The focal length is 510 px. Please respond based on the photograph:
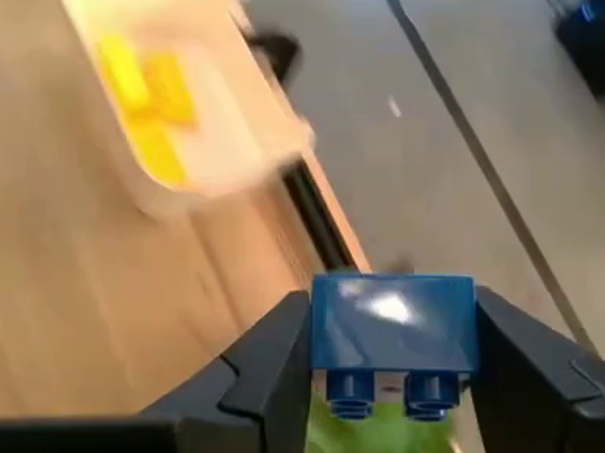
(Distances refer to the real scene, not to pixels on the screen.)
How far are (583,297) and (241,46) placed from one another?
194.0 centimetres

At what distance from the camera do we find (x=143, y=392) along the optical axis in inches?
14.43

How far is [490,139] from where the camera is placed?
2.035 metres

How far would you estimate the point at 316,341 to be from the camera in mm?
93

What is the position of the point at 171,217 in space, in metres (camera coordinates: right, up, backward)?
(-0.106, 0.007, -0.421)

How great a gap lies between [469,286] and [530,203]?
83.06 inches

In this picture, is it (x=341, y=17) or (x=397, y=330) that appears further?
(x=341, y=17)

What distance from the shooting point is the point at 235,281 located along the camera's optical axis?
16.75 inches

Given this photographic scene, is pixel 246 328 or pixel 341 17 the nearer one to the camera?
pixel 246 328

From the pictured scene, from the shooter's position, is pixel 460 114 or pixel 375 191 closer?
pixel 375 191

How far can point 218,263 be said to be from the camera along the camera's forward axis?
425 mm

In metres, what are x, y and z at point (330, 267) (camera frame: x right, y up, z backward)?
(0.027, -0.038, -0.460)

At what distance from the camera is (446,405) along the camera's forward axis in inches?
3.60

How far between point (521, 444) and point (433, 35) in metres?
2.294

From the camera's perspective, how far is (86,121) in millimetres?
426

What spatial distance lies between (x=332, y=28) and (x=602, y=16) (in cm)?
142.9

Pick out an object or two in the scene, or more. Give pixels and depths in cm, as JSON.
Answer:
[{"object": "blue block", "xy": [391, 325], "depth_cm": 9.3}, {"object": "plant", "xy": [377, 441], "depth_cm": 25.3}]

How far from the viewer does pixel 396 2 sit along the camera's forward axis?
83.27 inches
